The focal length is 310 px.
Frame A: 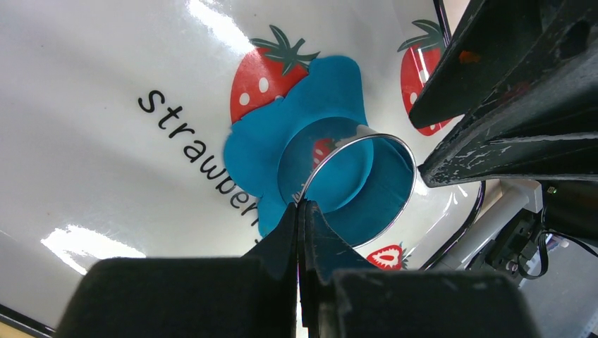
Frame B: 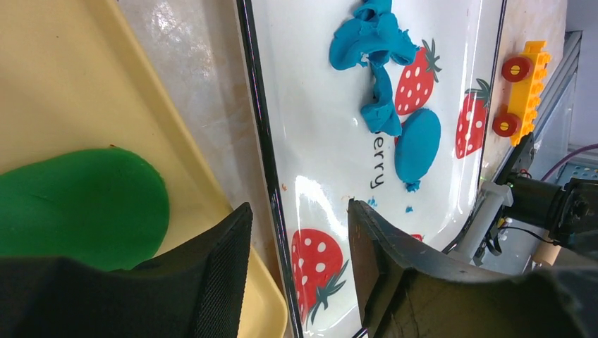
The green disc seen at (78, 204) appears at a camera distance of 11 cm.
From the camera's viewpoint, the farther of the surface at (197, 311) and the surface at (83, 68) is the surface at (83, 68).
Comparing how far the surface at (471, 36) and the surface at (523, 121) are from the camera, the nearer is the surface at (471, 36).
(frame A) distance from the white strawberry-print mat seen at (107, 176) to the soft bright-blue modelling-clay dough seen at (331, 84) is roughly 12 cm
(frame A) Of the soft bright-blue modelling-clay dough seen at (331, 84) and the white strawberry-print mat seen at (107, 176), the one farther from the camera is the soft bright-blue modelling-clay dough.
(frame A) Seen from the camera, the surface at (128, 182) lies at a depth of 14 cm.
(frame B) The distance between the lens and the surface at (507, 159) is 44 cm.
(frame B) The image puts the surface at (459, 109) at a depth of 29 cm.
